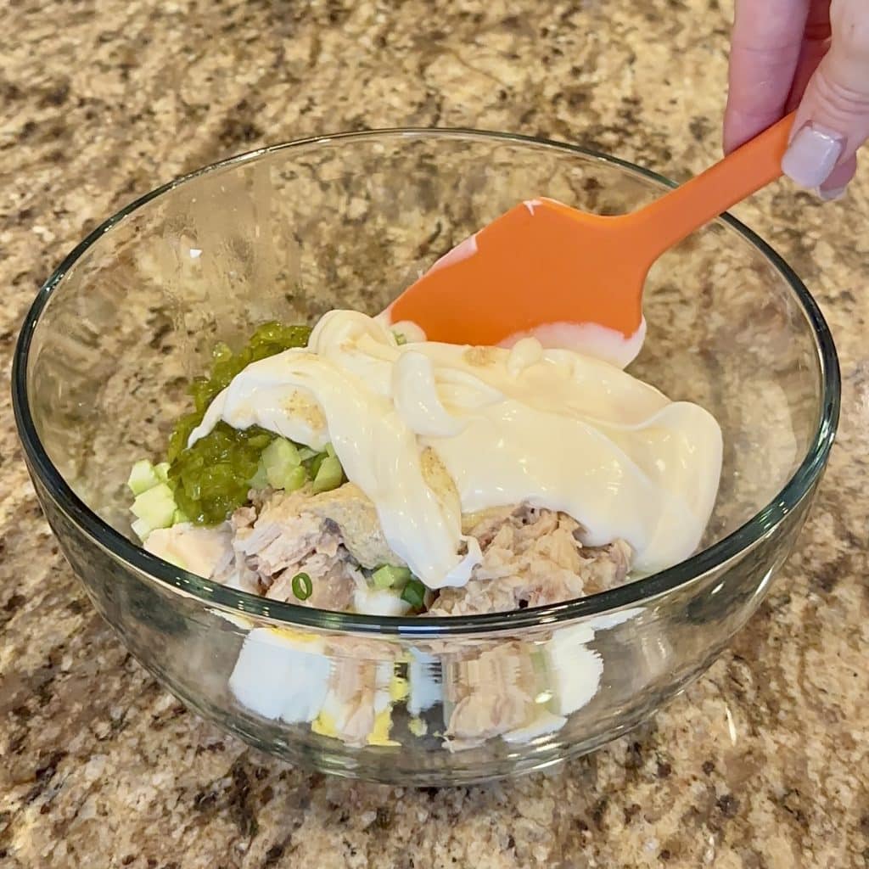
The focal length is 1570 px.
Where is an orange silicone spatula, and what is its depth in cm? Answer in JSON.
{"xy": [575, 260], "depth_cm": 45.3}
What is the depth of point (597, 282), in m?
0.45
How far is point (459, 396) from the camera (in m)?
0.42
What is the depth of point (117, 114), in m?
0.62
